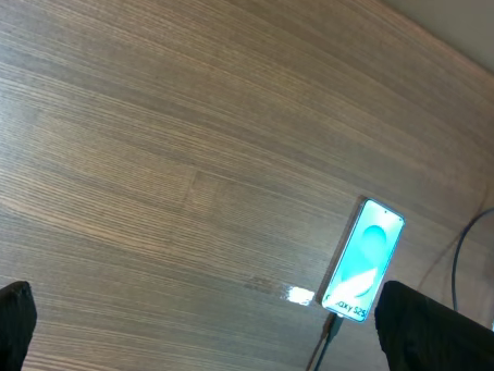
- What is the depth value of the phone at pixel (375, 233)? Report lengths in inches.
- 17.5 inches or so.
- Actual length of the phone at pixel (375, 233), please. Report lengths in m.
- 0.146 metres end to end.
